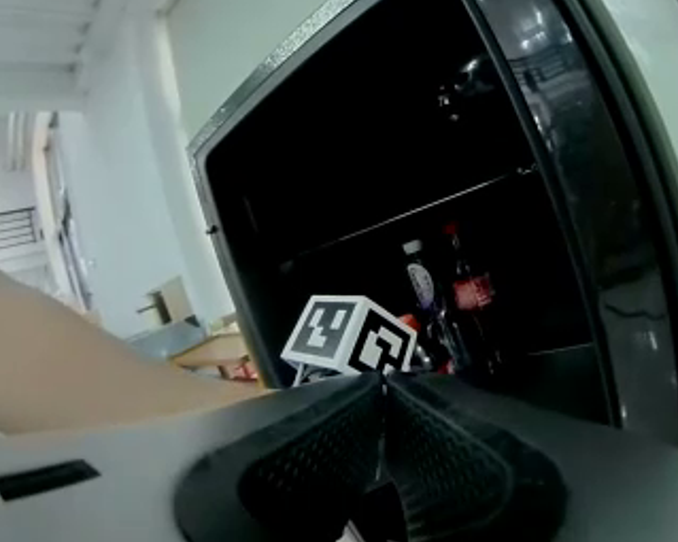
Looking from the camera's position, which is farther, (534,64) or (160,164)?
(160,164)

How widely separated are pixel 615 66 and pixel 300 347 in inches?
10.98

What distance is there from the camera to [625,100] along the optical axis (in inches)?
2.83

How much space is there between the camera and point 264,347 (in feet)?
1.215

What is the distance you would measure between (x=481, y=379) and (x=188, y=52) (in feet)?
6.487

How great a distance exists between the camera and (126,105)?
64.10 inches

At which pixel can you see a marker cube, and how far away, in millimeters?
[349, 343], 253 millimeters

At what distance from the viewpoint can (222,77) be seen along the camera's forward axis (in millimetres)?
1327

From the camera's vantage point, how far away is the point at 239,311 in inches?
14.86

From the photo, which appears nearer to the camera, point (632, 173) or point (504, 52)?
point (632, 173)

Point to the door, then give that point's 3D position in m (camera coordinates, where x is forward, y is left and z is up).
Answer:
(674, 173), at (0.071, -0.114, 0.028)

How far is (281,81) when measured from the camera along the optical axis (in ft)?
0.795

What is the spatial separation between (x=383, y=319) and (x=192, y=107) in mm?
1740

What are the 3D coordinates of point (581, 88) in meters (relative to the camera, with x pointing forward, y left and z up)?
(0.081, -0.085, 0.062)

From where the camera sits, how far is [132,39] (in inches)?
57.62

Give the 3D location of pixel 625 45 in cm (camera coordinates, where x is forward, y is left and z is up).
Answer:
(6.9, -10.2, 7.7)

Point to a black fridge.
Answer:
(347, 139)

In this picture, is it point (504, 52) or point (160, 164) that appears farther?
point (160, 164)

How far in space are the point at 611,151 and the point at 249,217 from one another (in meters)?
0.359

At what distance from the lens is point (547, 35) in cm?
8.2
